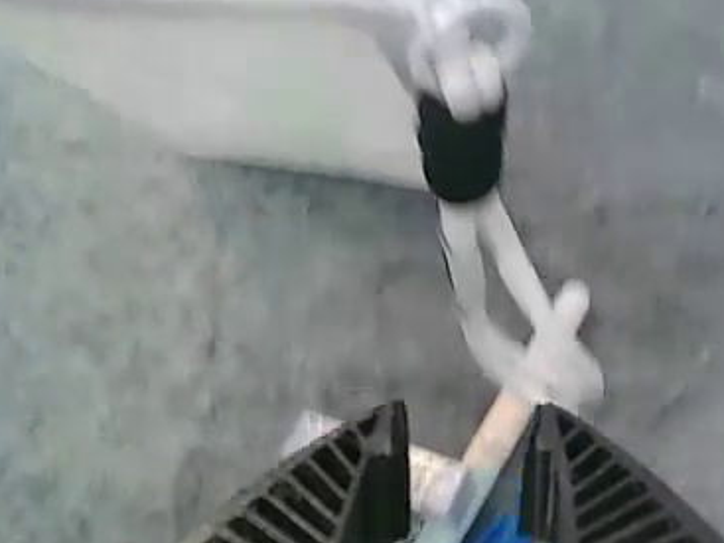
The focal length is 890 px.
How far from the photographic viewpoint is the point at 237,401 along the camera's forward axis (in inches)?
12.32

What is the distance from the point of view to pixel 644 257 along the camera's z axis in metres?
0.314

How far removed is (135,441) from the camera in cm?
31.2

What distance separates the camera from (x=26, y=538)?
0.302 m

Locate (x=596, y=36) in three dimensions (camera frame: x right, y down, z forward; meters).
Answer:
(0.101, -0.102, 0.375)

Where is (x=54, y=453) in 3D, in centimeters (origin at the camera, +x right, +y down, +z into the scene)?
(-10.0, 6.0, 31.4)

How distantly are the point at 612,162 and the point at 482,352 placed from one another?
0.317ft

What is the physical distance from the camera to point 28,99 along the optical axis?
397mm

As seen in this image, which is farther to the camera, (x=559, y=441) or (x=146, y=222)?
(x=146, y=222)

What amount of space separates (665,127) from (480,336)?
120 millimetres

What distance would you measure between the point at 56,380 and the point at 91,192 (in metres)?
0.079

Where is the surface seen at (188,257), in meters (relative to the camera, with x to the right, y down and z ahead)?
(-0.064, -0.005, 0.345)

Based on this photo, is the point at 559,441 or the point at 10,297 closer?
the point at 559,441

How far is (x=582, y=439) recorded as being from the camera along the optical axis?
11.5 centimetres

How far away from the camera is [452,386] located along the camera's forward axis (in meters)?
0.303

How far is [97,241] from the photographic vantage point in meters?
0.354

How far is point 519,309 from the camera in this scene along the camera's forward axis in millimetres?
310

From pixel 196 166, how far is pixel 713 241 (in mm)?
204

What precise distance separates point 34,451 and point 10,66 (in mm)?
180

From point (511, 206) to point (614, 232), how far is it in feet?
0.132
